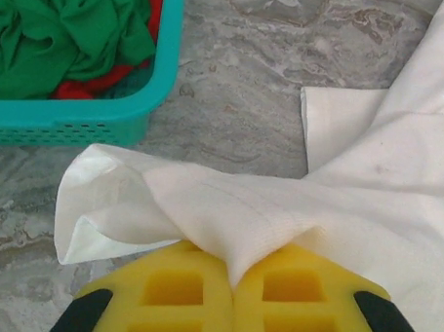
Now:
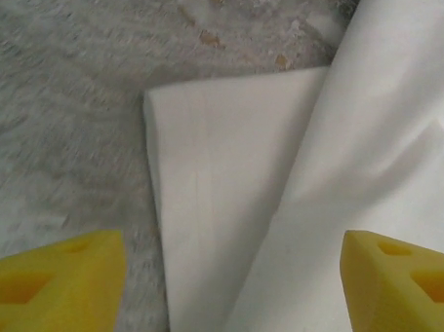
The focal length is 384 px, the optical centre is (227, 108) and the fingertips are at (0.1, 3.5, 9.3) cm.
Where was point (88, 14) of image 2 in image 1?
[284, 114]
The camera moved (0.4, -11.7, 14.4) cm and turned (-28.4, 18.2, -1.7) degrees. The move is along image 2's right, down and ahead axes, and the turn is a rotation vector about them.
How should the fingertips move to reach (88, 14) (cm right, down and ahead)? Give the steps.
In image 1: (284, 114)
Lens distortion: small
With the camera's turn undone = (284, 114) rotated by (28.4, -18.2, 1.7) degrees = (161, -94)
Shift in y = -94 − 14 = -108 px
Pixels from centre = -94 − 108 = -202 px
Depth = (focal length × move down − pixels from centre × move ahead) ÷ shift = (384 × (-11.7) − (-202) × 14.4) ÷ (-108) = (-4492.8 − (-2908.8)) ÷ (-108) = -1584 ÷ (-108) = 14.7 cm
Right of the camera = (x − centre x) × depth ÷ focal length = (88 − 227) × 14.7 ÷ 384 = -5.3 cm
Down from the camera = (y − centre y) × depth ÷ focal length = (14 − 108) × 14.7 ÷ 384 = -3.6 cm
From the fingertips = (right, down, depth) − fingertips = (-5.3, -3.6, 14.7) − (0.1, 3.5, 9.3) = (-5.4, -7.1, 5.4) cm
Between the fingers? no
